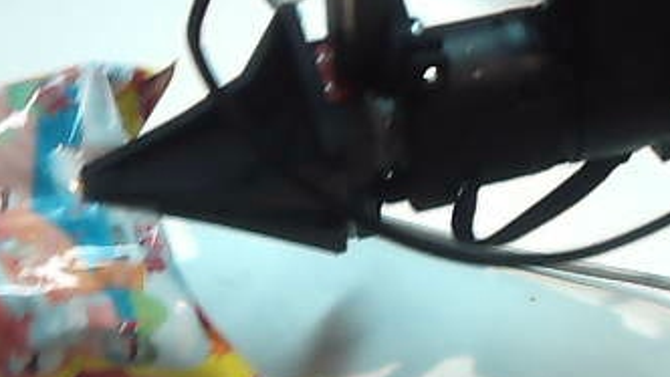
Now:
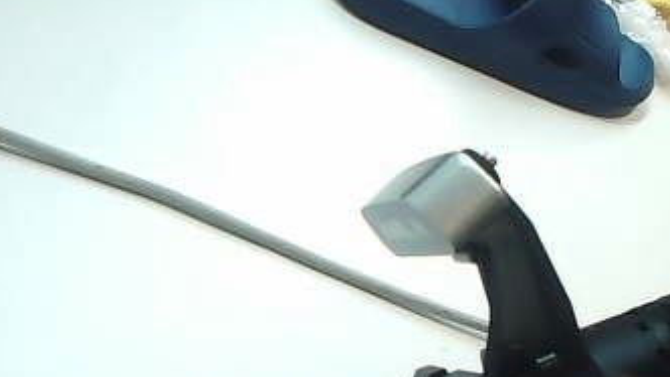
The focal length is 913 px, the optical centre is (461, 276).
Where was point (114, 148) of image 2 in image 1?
hidden
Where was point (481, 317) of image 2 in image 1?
hidden
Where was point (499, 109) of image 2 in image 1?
hidden
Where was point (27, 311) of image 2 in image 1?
hidden
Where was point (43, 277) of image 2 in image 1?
hidden
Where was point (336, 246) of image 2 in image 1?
hidden
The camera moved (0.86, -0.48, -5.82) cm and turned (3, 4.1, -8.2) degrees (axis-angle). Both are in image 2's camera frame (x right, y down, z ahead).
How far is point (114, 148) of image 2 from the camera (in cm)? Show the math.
In image 1: hidden, so can't triangulate
Depth by eye ≈ 48.1 cm
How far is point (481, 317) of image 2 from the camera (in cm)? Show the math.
In image 1: hidden, so can't triangulate
Depth by eye ≈ 51.7 cm
